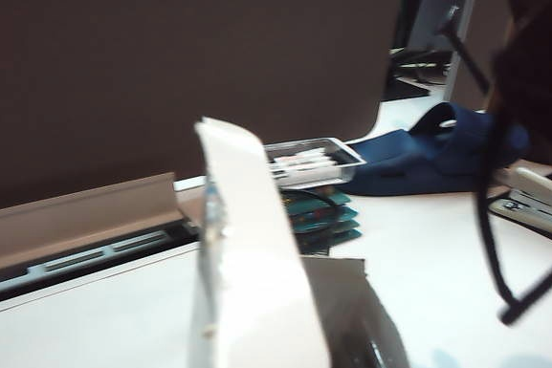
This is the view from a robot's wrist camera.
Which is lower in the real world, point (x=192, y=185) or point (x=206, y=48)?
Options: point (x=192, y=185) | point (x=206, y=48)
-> point (x=192, y=185)
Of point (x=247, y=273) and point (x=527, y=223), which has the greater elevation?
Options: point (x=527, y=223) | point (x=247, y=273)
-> point (x=247, y=273)
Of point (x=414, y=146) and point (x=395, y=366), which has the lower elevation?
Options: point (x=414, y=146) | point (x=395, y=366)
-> point (x=414, y=146)
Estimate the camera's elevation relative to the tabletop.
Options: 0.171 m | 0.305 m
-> 0.305 m
